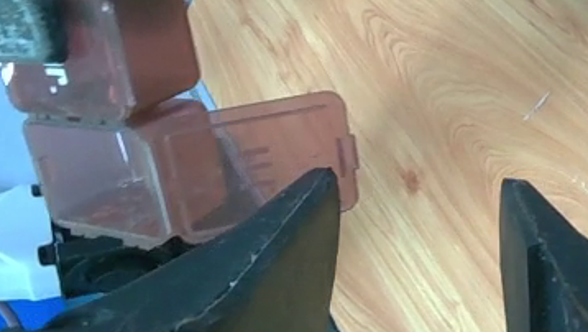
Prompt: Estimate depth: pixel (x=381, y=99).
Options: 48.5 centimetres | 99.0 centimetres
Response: 48.5 centimetres

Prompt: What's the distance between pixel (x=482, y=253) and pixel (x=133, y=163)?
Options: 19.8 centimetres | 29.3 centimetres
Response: 29.3 centimetres

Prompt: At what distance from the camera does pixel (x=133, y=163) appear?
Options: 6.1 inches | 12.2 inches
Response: 6.1 inches

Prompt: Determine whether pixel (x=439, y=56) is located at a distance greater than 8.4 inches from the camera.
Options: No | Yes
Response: Yes

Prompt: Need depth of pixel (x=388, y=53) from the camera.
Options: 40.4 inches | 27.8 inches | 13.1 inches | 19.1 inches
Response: 19.1 inches

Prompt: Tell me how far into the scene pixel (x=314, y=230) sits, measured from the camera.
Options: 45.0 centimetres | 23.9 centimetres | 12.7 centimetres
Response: 12.7 centimetres

